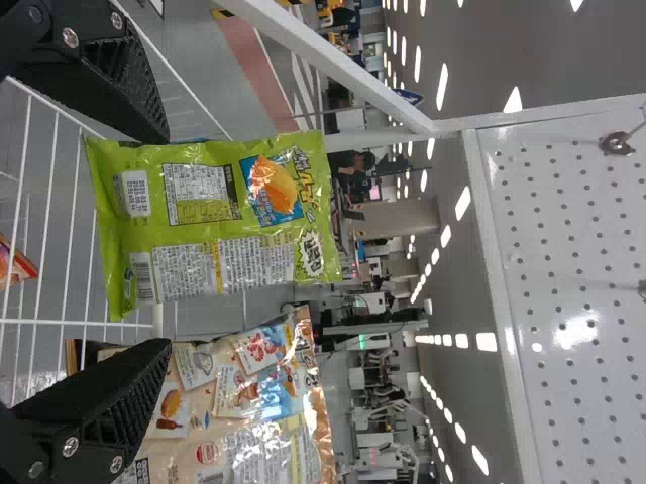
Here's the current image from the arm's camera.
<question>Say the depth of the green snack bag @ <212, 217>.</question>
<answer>around 36.4cm</answer>
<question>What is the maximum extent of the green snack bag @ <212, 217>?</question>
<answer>around 21.9cm</answer>
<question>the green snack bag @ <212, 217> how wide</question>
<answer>around 14.5cm</answer>
